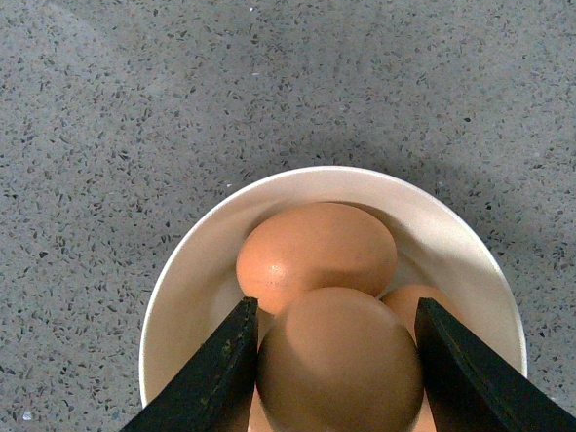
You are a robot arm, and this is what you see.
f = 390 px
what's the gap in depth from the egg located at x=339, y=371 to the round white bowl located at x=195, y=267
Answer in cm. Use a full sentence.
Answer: Behind the egg located at x=339, y=371, at a greater camera distance, sits the round white bowl located at x=195, y=267, by 5.0 cm.
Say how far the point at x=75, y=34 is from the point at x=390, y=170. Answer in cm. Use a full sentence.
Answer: The Euclidean distance from the point at x=75, y=34 to the point at x=390, y=170 measures 16.5 cm.
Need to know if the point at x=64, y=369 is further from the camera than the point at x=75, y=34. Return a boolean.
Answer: False
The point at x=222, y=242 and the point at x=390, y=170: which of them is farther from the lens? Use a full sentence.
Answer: Ranking the point at x=222, y=242 and the point at x=390, y=170 by depth, the farther comes out as the point at x=390, y=170.
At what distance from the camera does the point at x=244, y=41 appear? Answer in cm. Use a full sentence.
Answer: The point at x=244, y=41 sits 19.0 cm from the camera.
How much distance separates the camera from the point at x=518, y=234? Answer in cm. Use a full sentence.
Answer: Along the camera's viewing axis, the point at x=518, y=234 is 17.0 cm out.
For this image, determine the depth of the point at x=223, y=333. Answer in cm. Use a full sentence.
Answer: The z-distance from the camera to the point at x=223, y=333 is 8.2 cm.
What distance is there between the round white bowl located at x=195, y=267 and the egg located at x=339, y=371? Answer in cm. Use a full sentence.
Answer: Measured point to point, the round white bowl located at x=195, y=267 and the egg located at x=339, y=371 are 6.7 cm apart.
